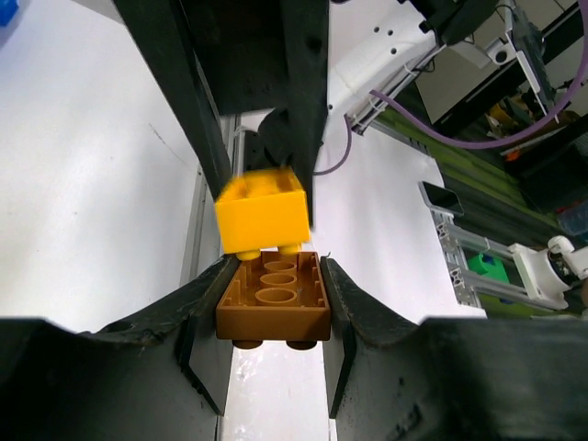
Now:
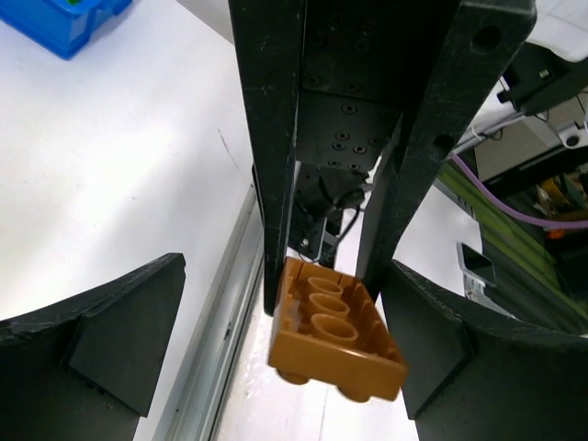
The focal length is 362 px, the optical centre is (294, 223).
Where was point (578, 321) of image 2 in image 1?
[549, 231]
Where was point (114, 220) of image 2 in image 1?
[60, 241]
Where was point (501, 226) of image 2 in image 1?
[461, 160]
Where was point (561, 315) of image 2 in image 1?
[533, 230]
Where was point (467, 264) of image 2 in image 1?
[432, 200]
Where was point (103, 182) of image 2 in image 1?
[37, 204]
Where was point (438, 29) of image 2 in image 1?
moved
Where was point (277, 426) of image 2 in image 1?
[281, 399]
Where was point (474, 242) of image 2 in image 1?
[435, 178]
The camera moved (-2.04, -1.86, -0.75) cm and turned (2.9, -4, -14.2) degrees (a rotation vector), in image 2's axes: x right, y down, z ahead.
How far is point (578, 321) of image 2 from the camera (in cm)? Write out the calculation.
Match in image 1: (549, 231)
Lens distortion: small
With the camera's turn undone = (549, 231) rotated by (-2.9, 4, 14.2) degrees = (578, 320)
Disparity in y = 320 - 321 = -1 px, too small to triangulate
Estimated depth: about 364.2 cm
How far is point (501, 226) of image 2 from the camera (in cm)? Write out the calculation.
Match in image 1: (461, 160)
Lens distortion: small
With the camera's turn undone = (461, 160) rotated by (-2.9, 4, 14.2) degrees = (500, 224)
Disparity in y = 224 - 226 = -2 px, too small to triangulate
Estimated depth: about 339.0 cm
